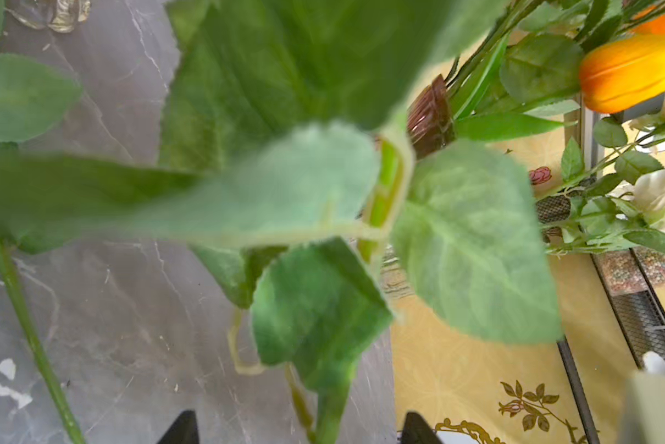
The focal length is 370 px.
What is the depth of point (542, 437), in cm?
58.0
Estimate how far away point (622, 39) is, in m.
0.20
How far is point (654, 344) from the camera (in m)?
0.50
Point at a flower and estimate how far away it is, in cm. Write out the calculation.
Pixel: (638, 66)
Edges: (623, 39), (647, 98)
Size in the image = √((647 - 623)² + (98 - 39)²) = 64 px
Actual size ≈ 3.2 cm
Depth = focal length · actual size / size in the image = 370 · 3.2 / 64 = 18.5 cm
